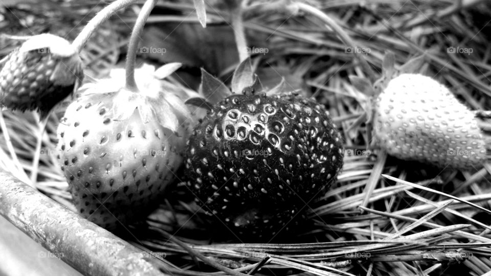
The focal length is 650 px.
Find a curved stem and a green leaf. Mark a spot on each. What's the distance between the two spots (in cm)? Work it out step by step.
Curved stem: at (339, 34), depth ≈ 13.2 cm
Green leaf: at (213, 88), depth ≈ 11.4 cm
Gap in the image plane ≈ 2.8 cm
Depth gap = 13.2 - 11.4 = 1.8 cm
Distance = √(gap in the image plane² + depth gap²) = √(2.8² + 1.8²) = 3.3 cm
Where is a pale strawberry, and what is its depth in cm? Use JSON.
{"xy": [121, 148], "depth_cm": 10.6}
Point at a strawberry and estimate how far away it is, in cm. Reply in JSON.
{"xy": [261, 161], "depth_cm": 10.5}
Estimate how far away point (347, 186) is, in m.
0.12
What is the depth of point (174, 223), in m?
0.12
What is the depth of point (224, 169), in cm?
10.6
